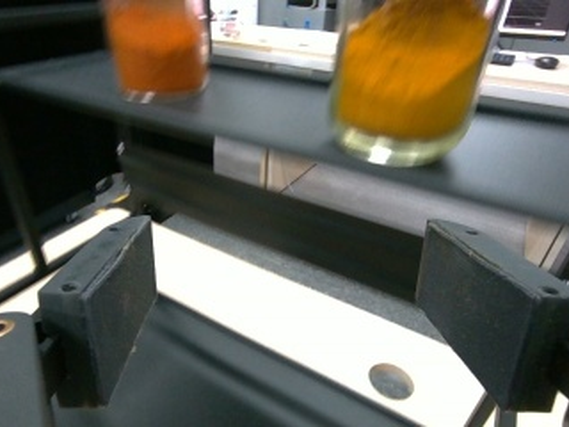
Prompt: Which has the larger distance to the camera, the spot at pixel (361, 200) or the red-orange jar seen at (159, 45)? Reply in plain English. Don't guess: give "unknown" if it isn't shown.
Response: Between the spot at pixel (361, 200) and the red-orange jar seen at (159, 45), the object deeper in the scene is the spot at pixel (361, 200).

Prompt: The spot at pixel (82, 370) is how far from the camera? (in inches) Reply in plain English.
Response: The camera sees the spot at pixel (82, 370) at a depth of 2.7 inches.

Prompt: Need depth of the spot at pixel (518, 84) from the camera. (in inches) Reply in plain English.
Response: From the lens, the spot at pixel (518, 84) is about 53.2 inches away.

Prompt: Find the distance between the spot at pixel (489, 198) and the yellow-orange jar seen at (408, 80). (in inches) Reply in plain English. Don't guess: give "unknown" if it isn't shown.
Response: The 3D distance between the spot at pixel (489, 198) and the yellow-orange jar seen at (408, 80) comes to 2.4 inches.

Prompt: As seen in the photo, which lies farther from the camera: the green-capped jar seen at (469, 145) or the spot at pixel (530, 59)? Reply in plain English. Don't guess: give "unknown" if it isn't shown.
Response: unknown

